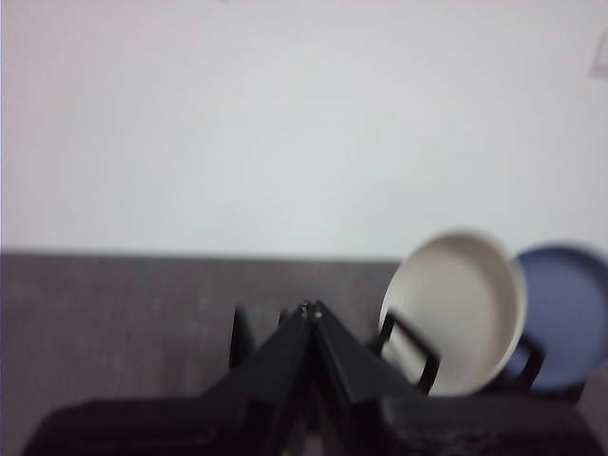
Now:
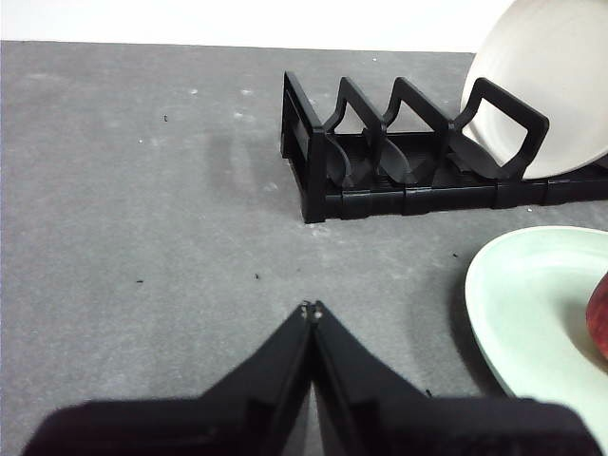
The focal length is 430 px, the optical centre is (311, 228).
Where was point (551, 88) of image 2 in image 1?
[442, 321]
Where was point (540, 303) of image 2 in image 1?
out of view
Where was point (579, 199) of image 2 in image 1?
hidden
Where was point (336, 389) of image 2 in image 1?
on the gripper
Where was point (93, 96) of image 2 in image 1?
[65, 312]
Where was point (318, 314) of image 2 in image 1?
on the gripper
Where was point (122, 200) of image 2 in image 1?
hidden
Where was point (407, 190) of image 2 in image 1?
hidden
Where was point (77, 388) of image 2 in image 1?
out of view
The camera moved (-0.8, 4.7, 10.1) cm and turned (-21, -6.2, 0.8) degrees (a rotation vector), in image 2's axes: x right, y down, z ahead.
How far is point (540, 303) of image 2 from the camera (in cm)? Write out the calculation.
Match in image 1: out of view, so can't triangulate
Depth by eye ≈ 27.8 cm
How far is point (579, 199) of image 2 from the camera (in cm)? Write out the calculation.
Match in image 1: hidden, so can't triangulate
Depth by eye ≈ 38.7 cm
